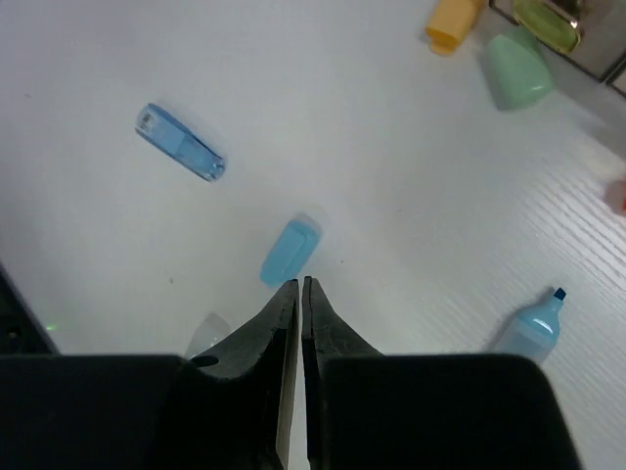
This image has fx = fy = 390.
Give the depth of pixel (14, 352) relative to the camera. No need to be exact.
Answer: approximately 0.33 meters
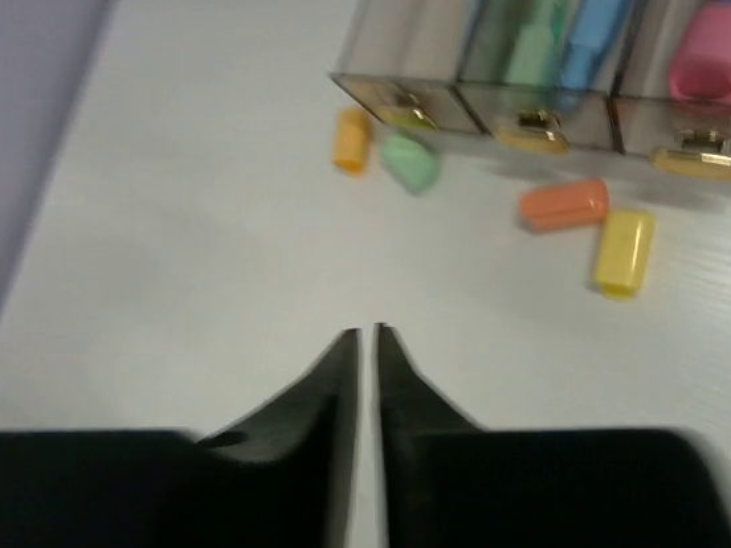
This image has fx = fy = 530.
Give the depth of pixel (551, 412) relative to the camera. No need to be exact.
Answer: approximately 0.28 meters
